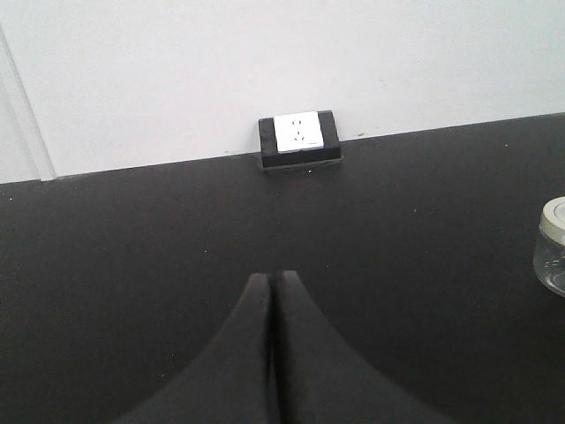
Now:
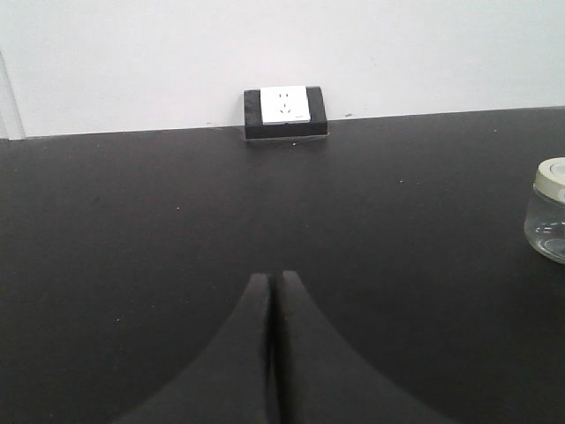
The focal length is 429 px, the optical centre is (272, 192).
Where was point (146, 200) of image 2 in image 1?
[176, 242]
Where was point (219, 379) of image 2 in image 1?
on the gripper
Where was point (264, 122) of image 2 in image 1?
[279, 151]
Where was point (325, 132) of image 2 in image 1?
[338, 156]
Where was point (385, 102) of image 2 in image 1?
[395, 119]
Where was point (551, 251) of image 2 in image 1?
[558, 286]
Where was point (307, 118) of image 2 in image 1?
[320, 144]
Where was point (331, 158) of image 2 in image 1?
[346, 185]
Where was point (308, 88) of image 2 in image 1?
[320, 113]
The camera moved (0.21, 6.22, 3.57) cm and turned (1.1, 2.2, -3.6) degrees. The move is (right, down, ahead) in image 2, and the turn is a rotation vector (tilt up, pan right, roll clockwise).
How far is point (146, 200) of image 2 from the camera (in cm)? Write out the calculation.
In image 1: (176, 242)
Lens distortion: small
With the camera's turn undone = (176, 242) rotated by (-1.1, -2.2, 3.6) degrees = (155, 244)
Parallax in y = 244 - 200 = 44 px
Pixels from centre = 244 - 192 = 52 px
Depth = (focal length * move down - pixels from centre * move ahead) / parallax = (429 * 6.22 - 52 * 3.57) / 44 = (2668.38 - 185.64) / 44 = 2482.74 / 44 = 56.4 cm
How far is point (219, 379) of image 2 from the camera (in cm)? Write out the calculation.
In image 1: it moves with the camera, so can't triangulate
Estimated depth ≈ 6.8 cm
